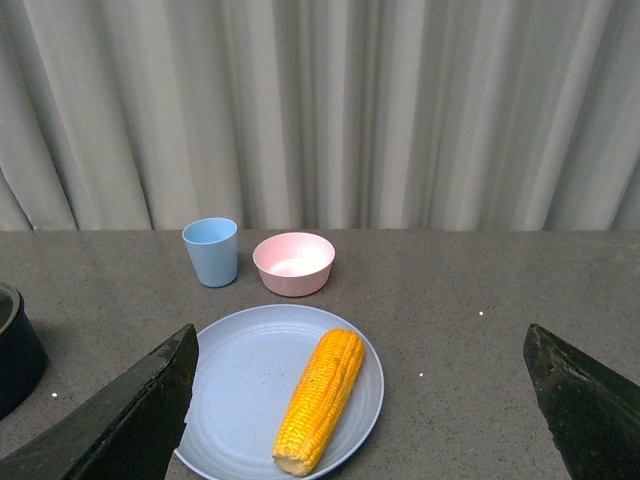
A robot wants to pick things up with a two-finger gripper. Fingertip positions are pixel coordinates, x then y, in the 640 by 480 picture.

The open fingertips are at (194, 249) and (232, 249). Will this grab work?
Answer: No

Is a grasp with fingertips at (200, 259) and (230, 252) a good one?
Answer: No

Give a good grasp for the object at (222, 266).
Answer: [[181, 253], [243, 242]]

